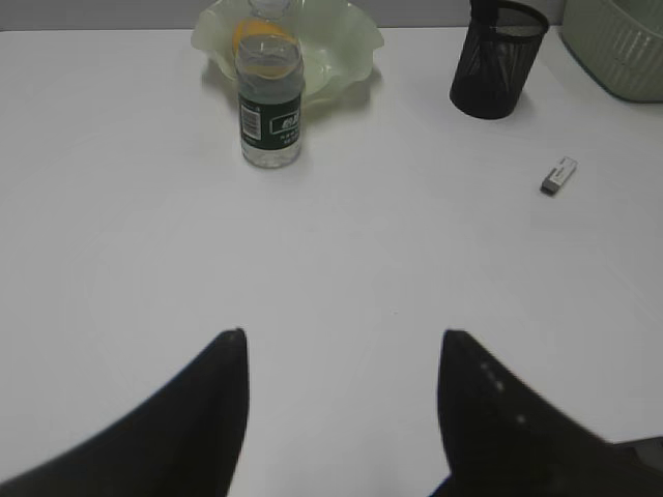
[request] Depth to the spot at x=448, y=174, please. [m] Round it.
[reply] about 0.52 meters
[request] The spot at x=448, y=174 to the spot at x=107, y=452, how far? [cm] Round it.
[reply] about 48 centimeters
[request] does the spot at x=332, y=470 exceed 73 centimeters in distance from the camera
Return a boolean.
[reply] false
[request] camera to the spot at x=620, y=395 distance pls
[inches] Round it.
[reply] about 15 inches
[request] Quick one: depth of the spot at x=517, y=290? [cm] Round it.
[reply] about 43 centimeters
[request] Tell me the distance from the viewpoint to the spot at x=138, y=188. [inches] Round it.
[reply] about 19 inches
